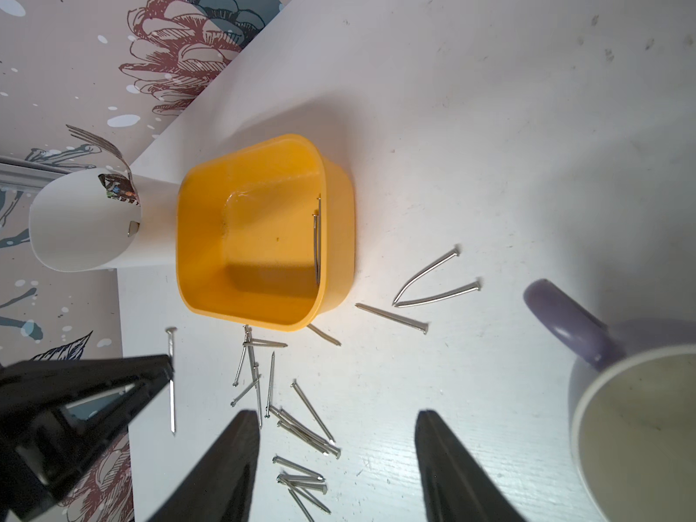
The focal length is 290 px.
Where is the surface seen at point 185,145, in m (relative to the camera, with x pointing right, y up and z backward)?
(-0.272, 0.179, -0.472)

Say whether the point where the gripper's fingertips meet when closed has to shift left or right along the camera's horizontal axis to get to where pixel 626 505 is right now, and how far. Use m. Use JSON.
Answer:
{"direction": "right", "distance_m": 0.117}

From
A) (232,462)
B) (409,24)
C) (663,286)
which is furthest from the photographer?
(409,24)

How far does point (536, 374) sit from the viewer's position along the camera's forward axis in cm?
21.6

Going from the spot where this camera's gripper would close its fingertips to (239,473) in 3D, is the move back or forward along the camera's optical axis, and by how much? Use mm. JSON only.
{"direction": "back", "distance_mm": 18}

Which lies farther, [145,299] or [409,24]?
[145,299]

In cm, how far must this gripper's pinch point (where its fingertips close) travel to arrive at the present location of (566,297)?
11.3

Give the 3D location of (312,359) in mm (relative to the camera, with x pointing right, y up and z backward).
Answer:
(-40, -102, -327)

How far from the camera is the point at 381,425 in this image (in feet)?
0.92

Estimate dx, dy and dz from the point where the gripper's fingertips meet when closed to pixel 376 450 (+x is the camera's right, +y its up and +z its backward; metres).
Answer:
(0.031, -0.120, -0.189)

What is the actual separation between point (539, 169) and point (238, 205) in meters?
0.34

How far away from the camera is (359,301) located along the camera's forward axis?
294 mm

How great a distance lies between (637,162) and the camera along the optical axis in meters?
0.19

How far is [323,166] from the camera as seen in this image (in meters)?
0.24

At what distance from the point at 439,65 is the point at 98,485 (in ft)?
3.05

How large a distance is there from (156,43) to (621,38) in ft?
1.64

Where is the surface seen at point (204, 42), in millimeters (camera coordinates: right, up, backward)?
(-201, 284, -395)

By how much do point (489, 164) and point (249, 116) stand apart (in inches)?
12.03

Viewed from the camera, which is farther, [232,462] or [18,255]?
[18,255]

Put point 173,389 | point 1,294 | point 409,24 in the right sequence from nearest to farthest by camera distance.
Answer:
point 409,24
point 173,389
point 1,294

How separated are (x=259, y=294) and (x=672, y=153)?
37.1 centimetres

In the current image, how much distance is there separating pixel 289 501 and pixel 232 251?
0.30 m

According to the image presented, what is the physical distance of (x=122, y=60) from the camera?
1.308 feet

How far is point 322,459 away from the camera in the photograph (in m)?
0.32

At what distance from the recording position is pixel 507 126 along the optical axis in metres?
0.22

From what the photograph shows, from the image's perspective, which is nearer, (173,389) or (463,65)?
(463,65)

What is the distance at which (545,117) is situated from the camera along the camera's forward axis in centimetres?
21.1
